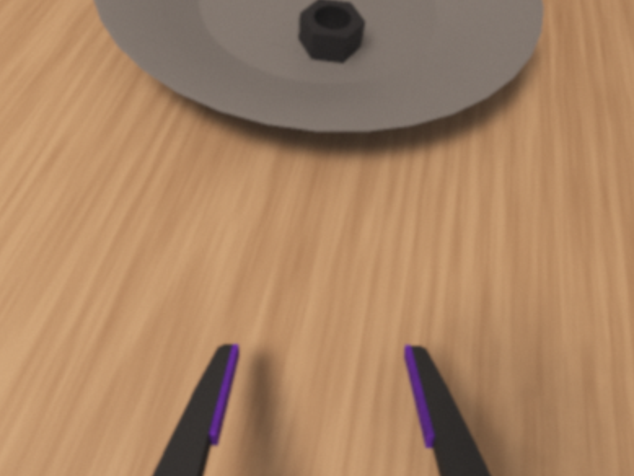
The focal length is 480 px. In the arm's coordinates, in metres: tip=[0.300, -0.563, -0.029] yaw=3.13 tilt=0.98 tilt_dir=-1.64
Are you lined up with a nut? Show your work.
Nut: pixel (331, 41)
Spot straight below the gripper: (315, 370)
Gap right in the picture ≈ 0.005 m
Gap up in the picture ≈ 0.141 m
Picture right, in the arm's axes = (cos(yaw), sin(yaw)) = (cos(3.13), sin(3.13)) = (-1.000, 0.012)
Picture up, in the arm's axes = (-sin(yaw), cos(yaw)) = (-0.012, -1.000)
Move = gap right × picture right + gap up × picture up = 0.005 × (-1.000, 0.012) + 0.141 × (-0.012, -1.000) = (-0.007, -0.141) m
New position = tip + move = (0.300, -0.563) + (-0.007, -0.141) = (0.293, -0.704) m
Distance to move = √((-0.007)² + (-0.141)²) = 0.141 m
Lined up (within 0.02 m)? 0.141 ≥ 0.02, so no
